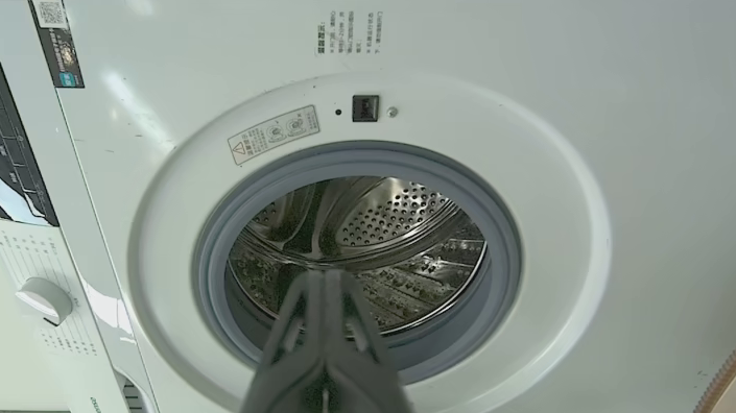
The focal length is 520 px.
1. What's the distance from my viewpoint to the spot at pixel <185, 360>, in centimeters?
around 58.4 centimeters
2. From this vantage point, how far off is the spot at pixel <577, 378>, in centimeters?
around 62.7 centimeters
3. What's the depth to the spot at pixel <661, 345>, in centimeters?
around 60.7 centimeters
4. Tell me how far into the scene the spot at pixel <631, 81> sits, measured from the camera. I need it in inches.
around 17.1 inches
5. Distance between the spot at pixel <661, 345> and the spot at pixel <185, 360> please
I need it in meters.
around 0.554 meters
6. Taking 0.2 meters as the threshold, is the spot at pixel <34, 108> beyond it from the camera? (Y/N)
Y
